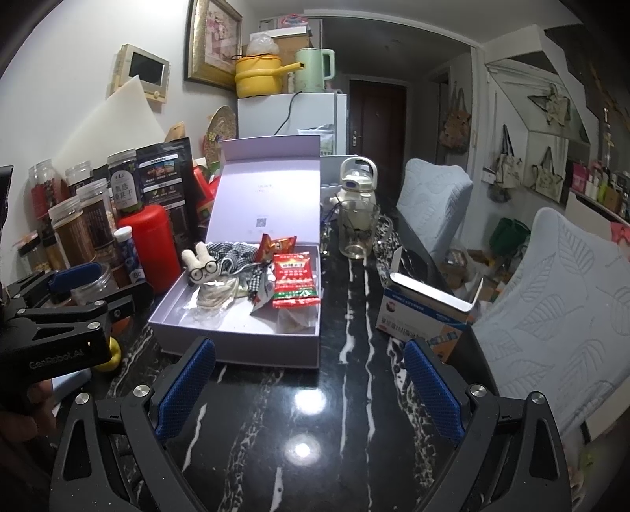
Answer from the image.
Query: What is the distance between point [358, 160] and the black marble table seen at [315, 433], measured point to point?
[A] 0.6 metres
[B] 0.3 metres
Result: A
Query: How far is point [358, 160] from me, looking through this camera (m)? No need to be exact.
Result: 0.6 metres
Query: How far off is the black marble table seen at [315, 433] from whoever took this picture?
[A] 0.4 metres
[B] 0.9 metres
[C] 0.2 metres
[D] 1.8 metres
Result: C
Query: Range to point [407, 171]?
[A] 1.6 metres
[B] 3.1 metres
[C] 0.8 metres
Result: C
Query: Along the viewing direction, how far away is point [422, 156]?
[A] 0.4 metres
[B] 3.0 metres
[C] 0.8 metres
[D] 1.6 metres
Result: B
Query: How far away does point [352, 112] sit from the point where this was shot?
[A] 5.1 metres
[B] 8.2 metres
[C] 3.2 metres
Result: C
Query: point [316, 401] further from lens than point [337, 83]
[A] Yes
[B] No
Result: B
